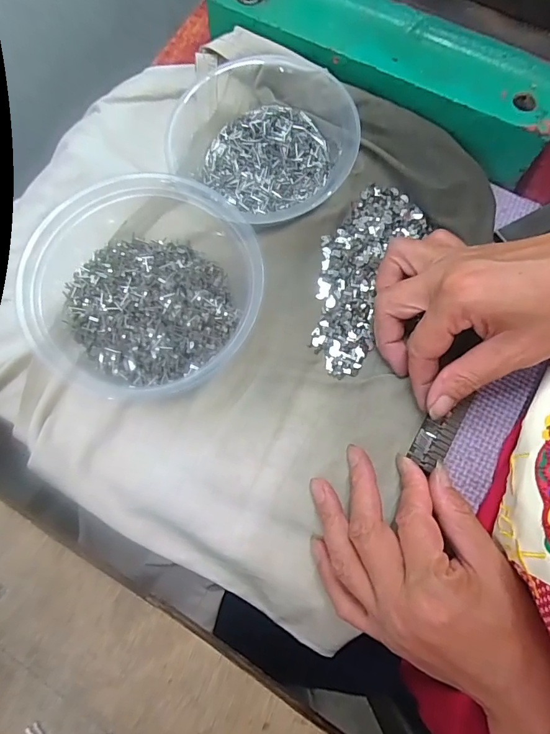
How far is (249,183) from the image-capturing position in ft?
0.979

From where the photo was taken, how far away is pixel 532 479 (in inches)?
8.44

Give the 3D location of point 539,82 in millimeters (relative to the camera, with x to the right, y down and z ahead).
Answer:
(174, -187, 283)

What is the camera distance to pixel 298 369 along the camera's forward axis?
27.8 centimetres

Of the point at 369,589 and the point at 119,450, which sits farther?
the point at 119,450

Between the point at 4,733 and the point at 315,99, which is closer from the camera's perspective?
the point at 4,733

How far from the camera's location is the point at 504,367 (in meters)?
0.228

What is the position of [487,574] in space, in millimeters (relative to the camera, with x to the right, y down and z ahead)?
(104, 102, 211)

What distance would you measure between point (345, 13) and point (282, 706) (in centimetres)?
42.5

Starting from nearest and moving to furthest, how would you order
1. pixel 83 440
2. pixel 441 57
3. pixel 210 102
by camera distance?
pixel 83 440
pixel 441 57
pixel 210 102

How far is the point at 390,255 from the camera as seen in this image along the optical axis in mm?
262

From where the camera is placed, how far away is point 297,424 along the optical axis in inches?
10.54

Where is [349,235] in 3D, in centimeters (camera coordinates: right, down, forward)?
(5.2, -9.2, 29.9)

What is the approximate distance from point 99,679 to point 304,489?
138 millimetres

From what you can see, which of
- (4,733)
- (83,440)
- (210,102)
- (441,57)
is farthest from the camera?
(210,102)

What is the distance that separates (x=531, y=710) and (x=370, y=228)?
274 millimetres

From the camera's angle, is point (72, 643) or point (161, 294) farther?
point (161, 294)

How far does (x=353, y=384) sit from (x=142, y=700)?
0.199m

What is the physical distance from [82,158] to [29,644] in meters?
0.314

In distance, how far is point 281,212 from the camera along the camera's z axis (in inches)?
11.62

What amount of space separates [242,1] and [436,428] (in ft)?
1.074

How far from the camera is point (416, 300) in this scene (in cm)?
24.7

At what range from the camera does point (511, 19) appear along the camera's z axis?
285 millimetres
